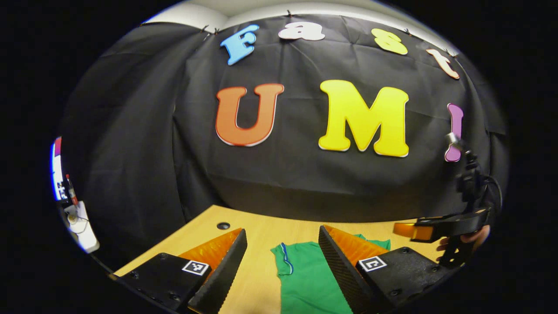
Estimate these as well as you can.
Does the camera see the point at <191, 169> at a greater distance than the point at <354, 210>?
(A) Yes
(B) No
(A) Yes
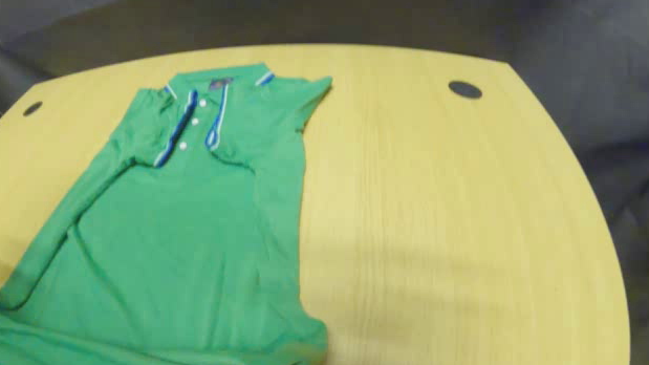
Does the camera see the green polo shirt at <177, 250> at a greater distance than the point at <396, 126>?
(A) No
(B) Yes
(A) No
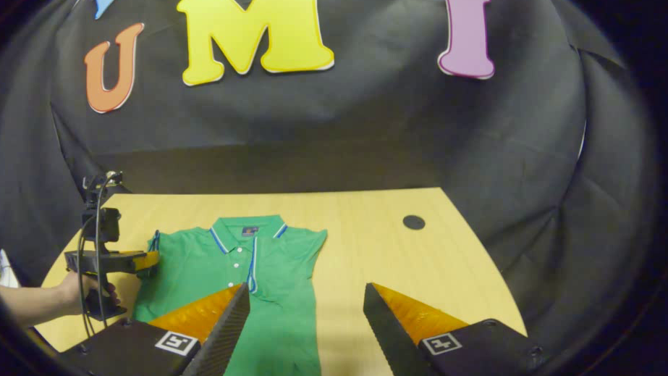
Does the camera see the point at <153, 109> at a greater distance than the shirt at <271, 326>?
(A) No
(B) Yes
(B) Yes
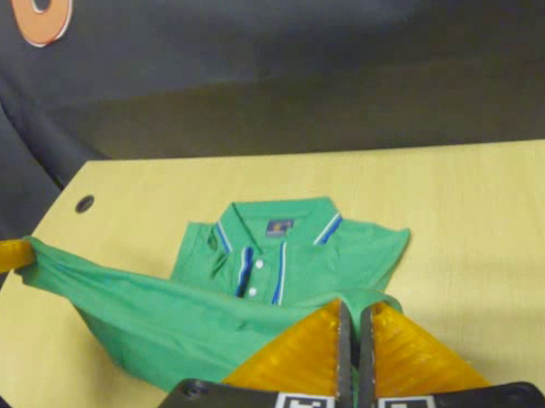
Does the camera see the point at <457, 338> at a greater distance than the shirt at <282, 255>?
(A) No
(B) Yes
(A) No
